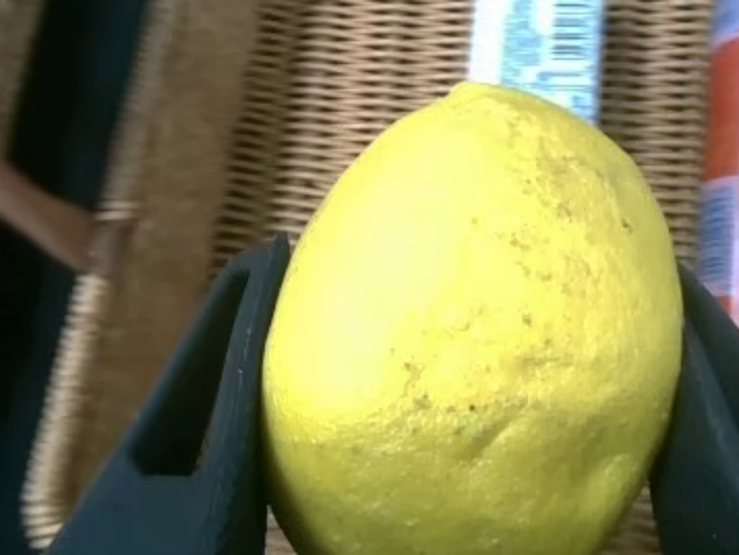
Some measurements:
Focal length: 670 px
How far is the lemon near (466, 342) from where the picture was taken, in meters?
0.09 m.
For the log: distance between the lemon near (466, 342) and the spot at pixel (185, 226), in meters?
0.17 m.
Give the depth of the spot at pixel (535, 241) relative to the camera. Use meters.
0.09 m.
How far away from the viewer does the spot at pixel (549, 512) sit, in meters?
0.09 m.
